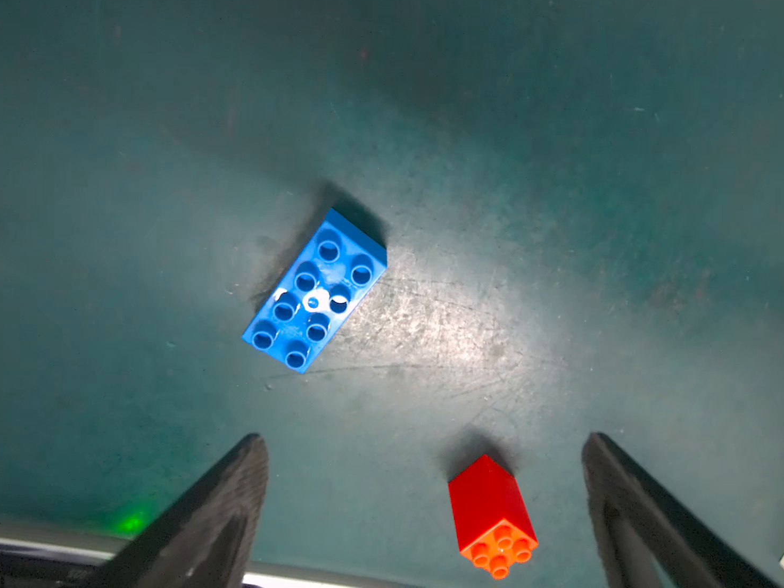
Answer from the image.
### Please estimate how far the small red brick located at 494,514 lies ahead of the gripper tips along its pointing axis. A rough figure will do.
5 centimeters forward.

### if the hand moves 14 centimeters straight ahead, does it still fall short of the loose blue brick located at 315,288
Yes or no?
no

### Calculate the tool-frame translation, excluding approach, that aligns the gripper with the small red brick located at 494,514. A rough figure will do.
You'd move 4 centimeters to the right and 11 centimeters down.

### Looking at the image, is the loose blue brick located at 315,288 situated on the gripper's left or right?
The answer is left.

